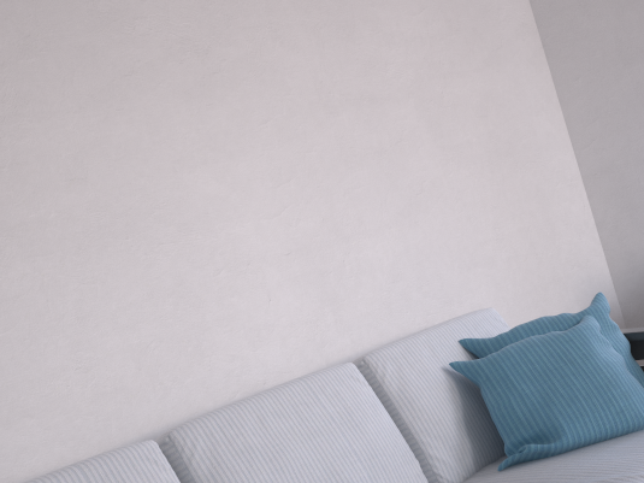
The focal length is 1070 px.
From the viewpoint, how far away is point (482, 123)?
12.3ft

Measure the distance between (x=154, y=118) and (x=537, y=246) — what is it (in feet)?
5.58

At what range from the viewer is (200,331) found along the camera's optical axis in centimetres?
262

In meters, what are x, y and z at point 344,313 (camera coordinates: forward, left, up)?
(3.03, -0.06, -0.20)

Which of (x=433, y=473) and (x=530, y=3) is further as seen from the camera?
(x=530, y=3)

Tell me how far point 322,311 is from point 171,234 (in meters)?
0.54

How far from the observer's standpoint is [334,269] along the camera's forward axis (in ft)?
9.95

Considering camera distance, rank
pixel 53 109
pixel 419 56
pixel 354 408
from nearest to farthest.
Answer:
pixel 53 109 → pixel 354 408 → pixel 419 56

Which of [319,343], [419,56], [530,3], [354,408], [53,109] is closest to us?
[53,109]

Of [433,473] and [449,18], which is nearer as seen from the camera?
[433,473]

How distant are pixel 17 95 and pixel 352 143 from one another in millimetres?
1153

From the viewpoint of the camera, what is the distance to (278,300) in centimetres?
285

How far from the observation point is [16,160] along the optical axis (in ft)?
7.64

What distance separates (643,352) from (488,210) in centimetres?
82

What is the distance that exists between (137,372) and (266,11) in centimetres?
117

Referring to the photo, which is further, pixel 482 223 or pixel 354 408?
pixel 482 223

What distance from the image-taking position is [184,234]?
265 centimetres

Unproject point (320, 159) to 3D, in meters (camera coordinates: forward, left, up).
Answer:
(3.09, 0.00, 0.24)

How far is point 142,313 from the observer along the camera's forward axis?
8.20ft

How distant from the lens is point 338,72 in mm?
3241

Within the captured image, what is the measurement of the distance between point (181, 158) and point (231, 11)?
0.51m

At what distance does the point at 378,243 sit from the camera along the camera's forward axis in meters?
3.20

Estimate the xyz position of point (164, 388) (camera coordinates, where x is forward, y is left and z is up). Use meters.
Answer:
(2.50, 0.37, -0.35)
